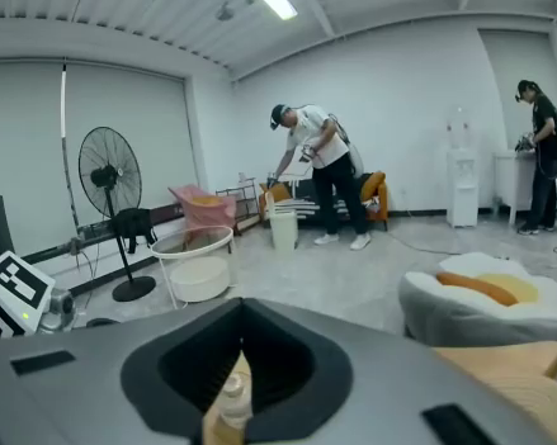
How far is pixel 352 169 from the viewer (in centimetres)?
184.2

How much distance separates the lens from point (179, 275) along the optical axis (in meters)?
1.179

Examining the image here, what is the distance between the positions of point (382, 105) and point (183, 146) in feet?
9.677

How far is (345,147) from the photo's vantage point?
1.751 m

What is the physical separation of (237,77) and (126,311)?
3749mm

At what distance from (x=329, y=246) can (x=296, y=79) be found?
2598 mm

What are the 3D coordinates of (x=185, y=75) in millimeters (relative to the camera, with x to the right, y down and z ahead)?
(-1352, -2254, 2191)

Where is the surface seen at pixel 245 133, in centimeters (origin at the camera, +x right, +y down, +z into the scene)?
(-57.8, -164.1, 325.3)

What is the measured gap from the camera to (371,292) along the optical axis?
125.0 cm

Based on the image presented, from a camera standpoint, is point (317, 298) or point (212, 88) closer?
point (317, 298)

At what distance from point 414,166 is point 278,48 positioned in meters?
2.717

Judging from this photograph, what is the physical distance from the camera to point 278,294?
135.4cm

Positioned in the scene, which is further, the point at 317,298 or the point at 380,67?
the point at 380,67

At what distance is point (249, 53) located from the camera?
2.459 meters

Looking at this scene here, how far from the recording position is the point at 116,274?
5.103ft

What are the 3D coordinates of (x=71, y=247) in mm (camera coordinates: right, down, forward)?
(-1948, 309, 1201)

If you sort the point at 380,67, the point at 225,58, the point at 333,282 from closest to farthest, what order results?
1. the point at 333,282
2. the point at 380,67
3. the point at 225,58

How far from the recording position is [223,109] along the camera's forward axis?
112.20 inches

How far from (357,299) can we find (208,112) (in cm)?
307.3

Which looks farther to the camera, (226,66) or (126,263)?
(226,66)

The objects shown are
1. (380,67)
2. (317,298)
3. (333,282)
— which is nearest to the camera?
(317,298)

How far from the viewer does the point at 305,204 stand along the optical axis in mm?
2558

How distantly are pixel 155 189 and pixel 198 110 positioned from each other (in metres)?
1.360
